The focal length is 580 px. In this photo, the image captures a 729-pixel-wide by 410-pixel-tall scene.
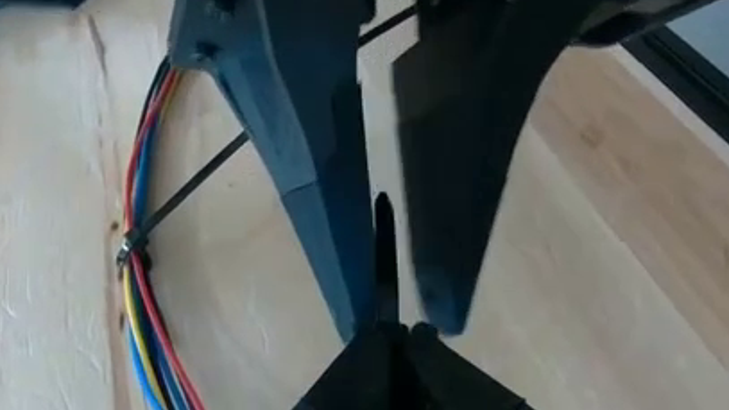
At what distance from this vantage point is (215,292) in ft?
0.710

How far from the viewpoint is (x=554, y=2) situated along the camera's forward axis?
118 mm

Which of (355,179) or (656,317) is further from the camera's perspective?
(656,317)

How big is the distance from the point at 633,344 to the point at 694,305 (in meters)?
0.023

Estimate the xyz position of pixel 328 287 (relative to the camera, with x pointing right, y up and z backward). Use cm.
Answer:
(-0.8, -1.7, -12.1)

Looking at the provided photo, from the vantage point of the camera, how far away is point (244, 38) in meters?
0.119

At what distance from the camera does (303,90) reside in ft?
0.354

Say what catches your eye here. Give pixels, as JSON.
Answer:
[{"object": "cables", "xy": [154, 314]}]

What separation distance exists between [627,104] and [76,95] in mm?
267

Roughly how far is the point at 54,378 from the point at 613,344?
196mm

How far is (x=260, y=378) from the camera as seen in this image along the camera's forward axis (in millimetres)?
192

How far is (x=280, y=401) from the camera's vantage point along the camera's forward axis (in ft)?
0.609

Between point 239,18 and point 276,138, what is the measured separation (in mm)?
24

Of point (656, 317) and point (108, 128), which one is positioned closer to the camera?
point (656, 317)

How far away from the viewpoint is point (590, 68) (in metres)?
0.247

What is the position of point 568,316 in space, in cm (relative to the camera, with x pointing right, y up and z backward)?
(6.5, -3.6, -18.6)

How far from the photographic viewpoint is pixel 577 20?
12.1cm

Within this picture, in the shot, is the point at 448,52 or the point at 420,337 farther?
the point at 448,52
